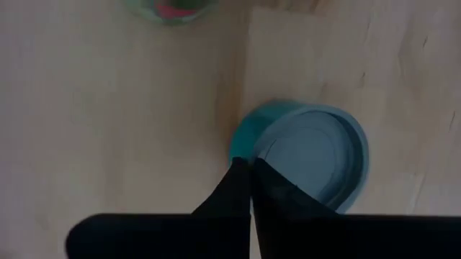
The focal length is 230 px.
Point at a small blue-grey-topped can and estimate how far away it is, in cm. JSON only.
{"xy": [306, 137], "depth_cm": 12.7}
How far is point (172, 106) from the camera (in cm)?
12.8
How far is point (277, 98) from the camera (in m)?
0.135
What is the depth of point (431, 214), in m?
0.177
